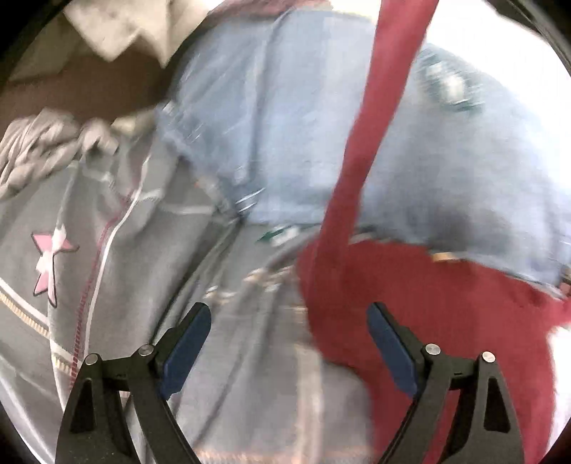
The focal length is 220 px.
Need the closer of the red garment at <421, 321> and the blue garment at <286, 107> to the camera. red garment
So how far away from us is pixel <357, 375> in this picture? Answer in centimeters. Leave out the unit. 17
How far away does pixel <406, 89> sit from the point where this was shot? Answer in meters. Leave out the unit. 0.27
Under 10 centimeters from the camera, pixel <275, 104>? No
